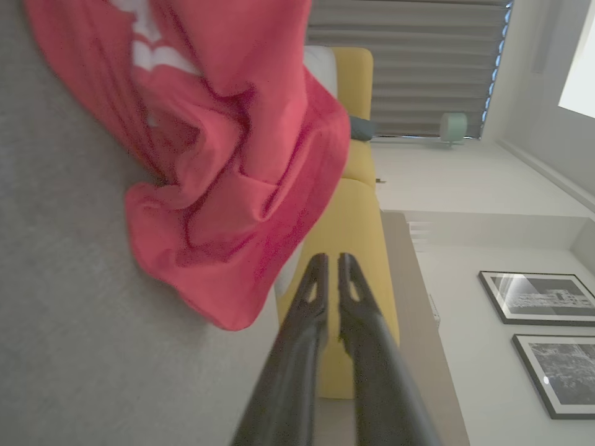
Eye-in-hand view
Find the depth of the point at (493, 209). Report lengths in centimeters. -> The point at (493, 209) sits about 199.2 centimeters away.
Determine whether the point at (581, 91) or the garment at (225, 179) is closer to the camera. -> It's the garment at (225, 179).
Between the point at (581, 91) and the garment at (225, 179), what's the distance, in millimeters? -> Roughly 3310 millimeters in a straight line.
